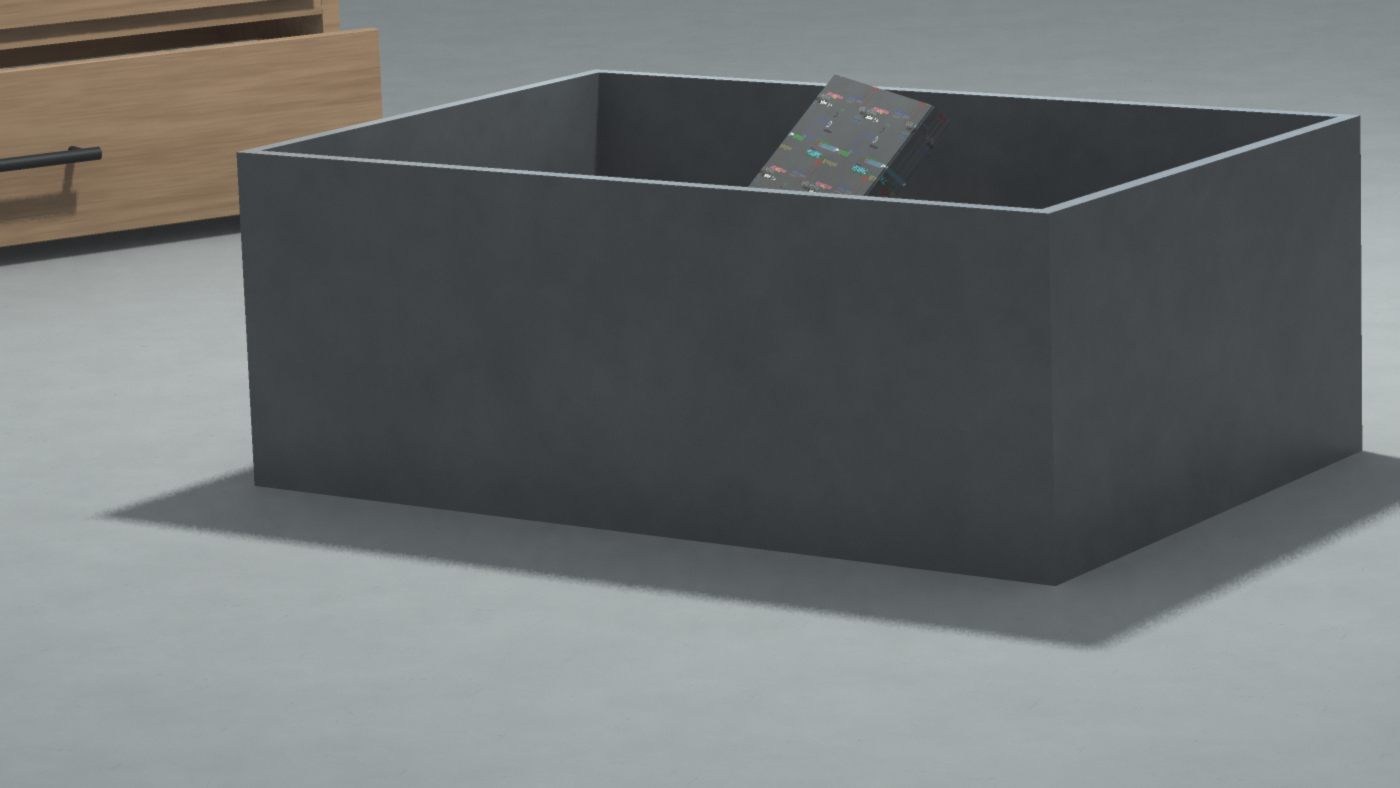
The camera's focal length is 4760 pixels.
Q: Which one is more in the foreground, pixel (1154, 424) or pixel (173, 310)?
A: Pixel (1154, 424).
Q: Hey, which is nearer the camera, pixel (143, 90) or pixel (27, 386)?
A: Pixel (27, 386).
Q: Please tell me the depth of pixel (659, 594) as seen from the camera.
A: 2.78 meters.
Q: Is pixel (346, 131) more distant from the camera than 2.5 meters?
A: Yes.
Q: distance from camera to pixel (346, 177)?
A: 3.01 meters.
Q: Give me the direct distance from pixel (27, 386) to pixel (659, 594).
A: 0.82 meters.
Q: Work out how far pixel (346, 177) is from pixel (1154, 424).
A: 0.54 meters.
